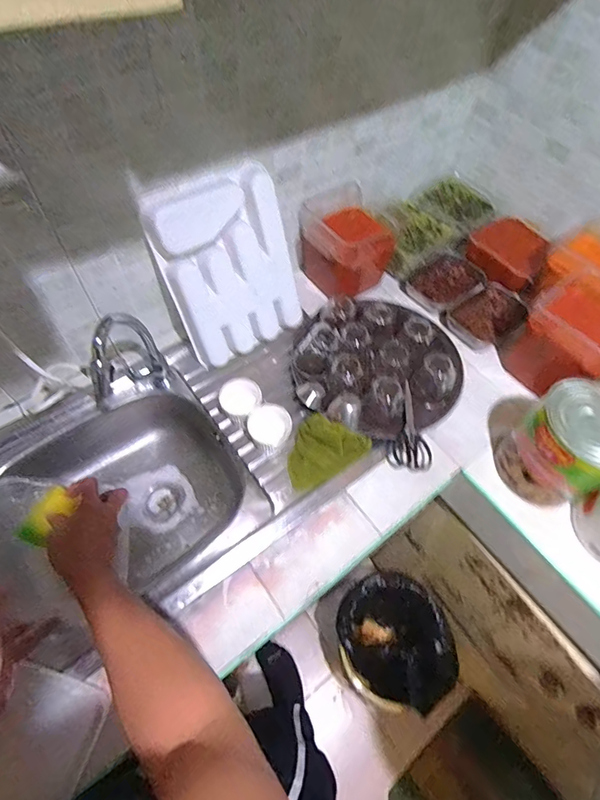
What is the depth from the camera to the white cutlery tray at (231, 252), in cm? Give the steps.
Edge pixels: (194, 178), (249, 353)
Physical span across the line of sight: about 34.2 cm
Span in pixels = sqrt((249 - 194)^2 + (353 - 178)^2) = 183 px
Focal length: about 420 px
Distance from the camera = focal length * physical span / span in pixels = 420 * 34.2 / 183 = 78.5 cm
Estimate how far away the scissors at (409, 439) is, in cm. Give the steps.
Edge pixels: (408, 382), (388, 462)
Physical span across the line of sight: about 15.2 cm
Span in pixels = sqrt((408 - 388)^2 + (462 - 382)^2) = 82 px
Distance from the camera = focal length * physical span / span in pixels = 420 * 15.2 / 82 = 77.9 cm
